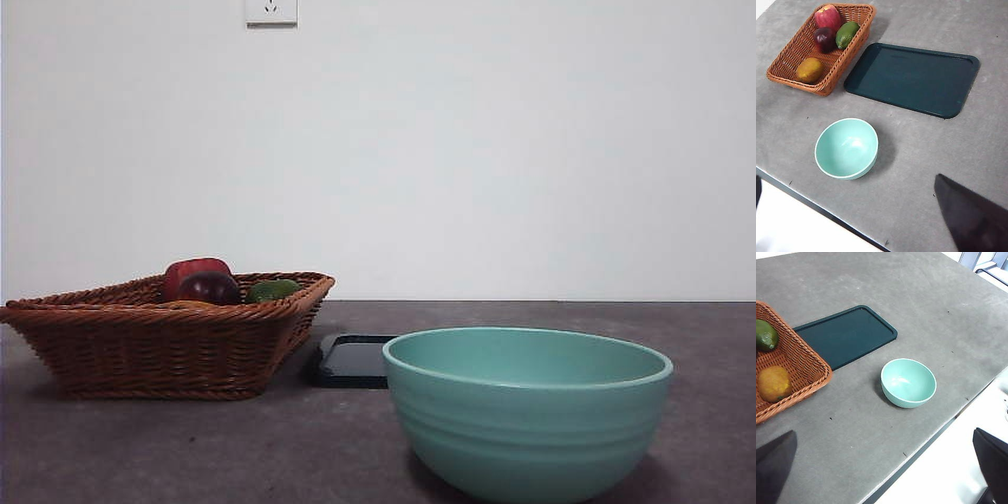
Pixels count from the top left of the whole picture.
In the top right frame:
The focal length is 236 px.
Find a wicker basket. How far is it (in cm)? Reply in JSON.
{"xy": [788, 63], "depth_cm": 63.5}
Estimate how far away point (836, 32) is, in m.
0.64
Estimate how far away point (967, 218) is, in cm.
9.3
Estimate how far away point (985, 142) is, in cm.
40.9
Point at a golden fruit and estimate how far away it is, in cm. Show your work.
Position in the image: (809, 70)
Opposite edges: (801, 62), (817, 79)
Size in pixels = sqrt((817 - 801)^2 + (79 - 62)^2) = 23 px
True size ≈ 5.8 cm
Depth = focal length * true size / size in pixels = 236 * 5.8 / 23 = 59.5 cm
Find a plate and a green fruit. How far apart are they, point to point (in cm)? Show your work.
Plate: at (912, 79), depth ≈ 52.4 cm
Green fruit: at (847, 34), depth ≈ 58.6 cm
Offset across the image ≈ 18.8 cm
Depth offset = 58.6 - 52.4 = 6.2 cm
Straight-line distance = sqrt(offset across the image^2 + depth offset^2) = sqrt(18.8^2 + 6.2^2) = 19.8 cm
